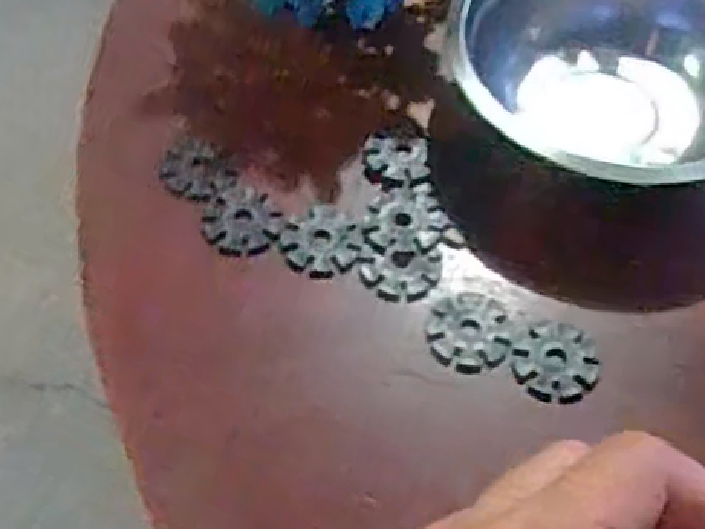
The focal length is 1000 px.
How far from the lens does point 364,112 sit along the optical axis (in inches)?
16.86

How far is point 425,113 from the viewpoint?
433mm

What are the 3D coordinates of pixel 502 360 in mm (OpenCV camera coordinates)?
(55, 35, 364)

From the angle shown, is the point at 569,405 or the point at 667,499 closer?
the point at 667,499

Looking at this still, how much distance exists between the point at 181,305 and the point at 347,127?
10.8 cm

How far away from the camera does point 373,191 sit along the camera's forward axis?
404 mm

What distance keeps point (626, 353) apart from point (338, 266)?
4.43 inches

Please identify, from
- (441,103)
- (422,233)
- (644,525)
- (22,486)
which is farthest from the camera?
(22,486)

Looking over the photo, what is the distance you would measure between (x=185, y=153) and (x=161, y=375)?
3.92 inches

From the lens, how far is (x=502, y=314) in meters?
0.374

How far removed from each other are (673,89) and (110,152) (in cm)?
24.4

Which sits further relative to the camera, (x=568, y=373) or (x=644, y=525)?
(x=568, y=373)

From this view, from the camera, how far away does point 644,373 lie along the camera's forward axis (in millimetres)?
362

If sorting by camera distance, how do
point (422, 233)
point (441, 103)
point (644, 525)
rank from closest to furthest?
point (644, 525), point (422, 233), point (441, 103)

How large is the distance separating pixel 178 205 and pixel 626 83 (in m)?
0.205

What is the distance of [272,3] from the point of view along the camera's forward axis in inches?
16.48

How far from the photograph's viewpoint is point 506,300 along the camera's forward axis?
0.378m

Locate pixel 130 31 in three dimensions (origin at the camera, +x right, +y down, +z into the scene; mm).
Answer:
(-98, -104, 447)

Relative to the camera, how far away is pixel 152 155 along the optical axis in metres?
0.407

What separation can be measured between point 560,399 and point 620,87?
0.162 meters

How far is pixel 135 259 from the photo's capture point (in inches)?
14.93

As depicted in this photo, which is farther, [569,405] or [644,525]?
[569,405]

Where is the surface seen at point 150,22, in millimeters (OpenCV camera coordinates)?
(-90, -108, 450)
